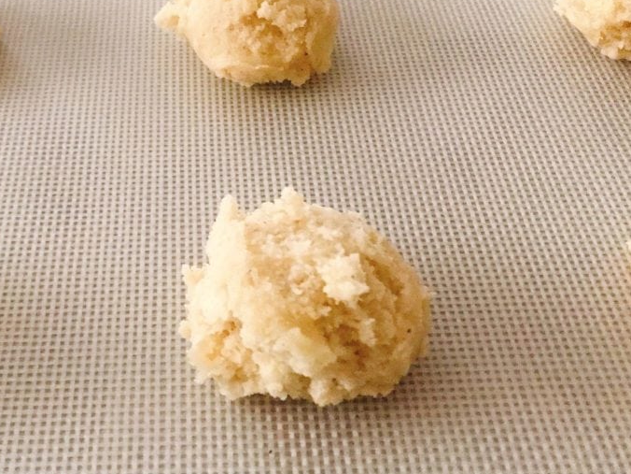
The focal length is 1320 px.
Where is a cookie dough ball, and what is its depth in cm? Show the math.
Location: (302, 306)
Endpoints: (186, 282), (427, 326)
Apparent size = √((427 − 186)² + (326 − 282)²) = 245 px
Real size ≈ 4.5 cm
Distance from the camera = focal length × real size ÷ apparent size = 1320 × 4.5 ÷ 245 = 24.2 cm
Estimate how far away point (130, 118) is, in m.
0.306
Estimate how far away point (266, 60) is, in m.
0.304
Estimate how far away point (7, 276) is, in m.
0.270
